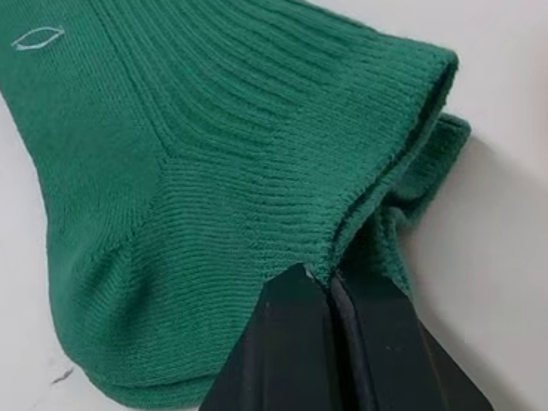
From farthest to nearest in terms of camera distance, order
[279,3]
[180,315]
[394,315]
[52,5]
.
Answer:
[52,5] → [279,3] → [180,315] → [394,315]

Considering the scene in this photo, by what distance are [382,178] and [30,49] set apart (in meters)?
0.123

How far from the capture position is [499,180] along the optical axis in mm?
125

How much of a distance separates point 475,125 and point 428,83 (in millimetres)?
27

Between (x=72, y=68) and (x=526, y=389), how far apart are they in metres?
0.141

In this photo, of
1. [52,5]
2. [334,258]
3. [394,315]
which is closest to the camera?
[394,315]

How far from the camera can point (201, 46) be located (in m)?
0.154

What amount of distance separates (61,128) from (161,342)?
7.1cm

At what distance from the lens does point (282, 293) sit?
0.083 m

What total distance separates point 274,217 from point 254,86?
38mm

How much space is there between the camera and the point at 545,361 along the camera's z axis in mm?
109

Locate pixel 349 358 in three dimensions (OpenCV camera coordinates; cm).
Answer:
(0.9, 1.9, 7.1)

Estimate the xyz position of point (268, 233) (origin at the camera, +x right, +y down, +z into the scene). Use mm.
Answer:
(-1, 6, 115)

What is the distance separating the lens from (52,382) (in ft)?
0.437

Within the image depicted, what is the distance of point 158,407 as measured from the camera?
0.122 m

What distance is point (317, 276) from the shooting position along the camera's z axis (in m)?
0.095

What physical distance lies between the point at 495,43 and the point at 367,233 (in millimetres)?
64

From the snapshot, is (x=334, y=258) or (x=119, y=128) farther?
(x=119, y=128)

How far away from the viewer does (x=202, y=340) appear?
0.400 ft

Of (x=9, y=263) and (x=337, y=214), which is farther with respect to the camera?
(x=9, y=263)

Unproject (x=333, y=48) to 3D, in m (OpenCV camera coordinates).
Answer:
(0.013, -0.035, 0.130)

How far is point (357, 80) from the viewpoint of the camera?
0.121 meters
